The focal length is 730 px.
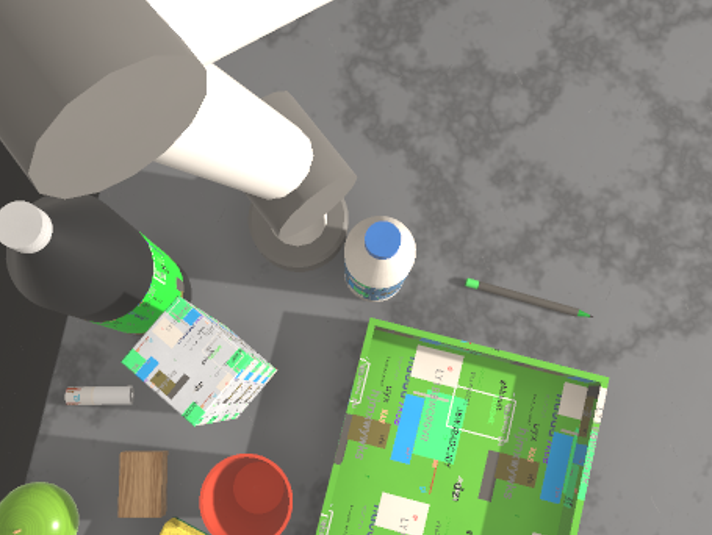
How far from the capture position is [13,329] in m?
1.078

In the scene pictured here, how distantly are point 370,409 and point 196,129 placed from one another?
446 mm

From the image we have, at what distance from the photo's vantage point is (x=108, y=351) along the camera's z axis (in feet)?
2.409

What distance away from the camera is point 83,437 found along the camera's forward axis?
718mm

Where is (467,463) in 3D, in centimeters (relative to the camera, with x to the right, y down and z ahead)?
(10.9, 19.4, 71.9)

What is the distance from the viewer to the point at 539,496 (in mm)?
715

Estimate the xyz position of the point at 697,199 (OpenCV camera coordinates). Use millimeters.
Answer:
(351, -69, 775)

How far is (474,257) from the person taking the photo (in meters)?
0.760

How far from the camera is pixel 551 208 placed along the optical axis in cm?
77.0

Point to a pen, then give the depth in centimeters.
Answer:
[525,298], 74.4 centimeters

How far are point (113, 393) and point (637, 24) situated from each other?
0.671 metres

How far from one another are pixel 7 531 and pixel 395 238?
0.436 m

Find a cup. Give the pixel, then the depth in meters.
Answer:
(246,501), 0.707 meters

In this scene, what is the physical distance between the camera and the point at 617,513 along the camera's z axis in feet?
2.351

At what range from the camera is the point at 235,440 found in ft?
2.366
